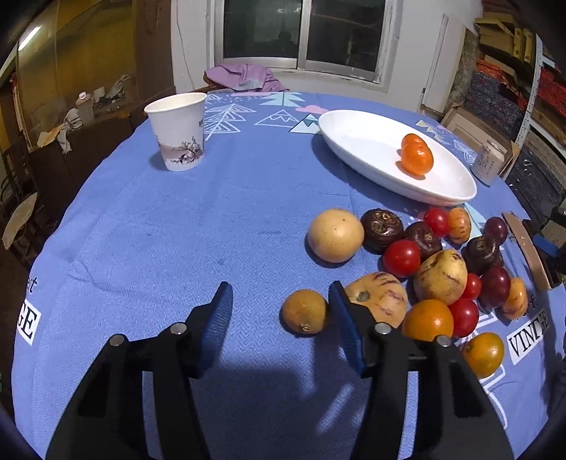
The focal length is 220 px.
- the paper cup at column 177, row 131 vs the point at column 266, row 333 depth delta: 0.072 m
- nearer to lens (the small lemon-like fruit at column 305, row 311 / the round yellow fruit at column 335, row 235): The small lemon-like fruit
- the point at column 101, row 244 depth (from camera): 0.151 m
